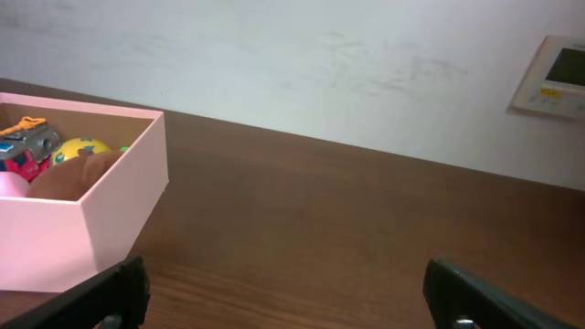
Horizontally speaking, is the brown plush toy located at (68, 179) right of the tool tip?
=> no
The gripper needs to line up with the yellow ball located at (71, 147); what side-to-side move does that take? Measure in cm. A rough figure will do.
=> 25 left
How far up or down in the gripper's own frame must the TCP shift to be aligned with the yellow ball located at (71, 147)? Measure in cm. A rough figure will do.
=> 5 down
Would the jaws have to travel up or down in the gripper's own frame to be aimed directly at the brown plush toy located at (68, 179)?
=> down
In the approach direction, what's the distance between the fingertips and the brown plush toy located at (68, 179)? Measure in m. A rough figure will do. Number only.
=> 0.17
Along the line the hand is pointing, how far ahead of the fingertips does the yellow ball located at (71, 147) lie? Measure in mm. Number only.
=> 239
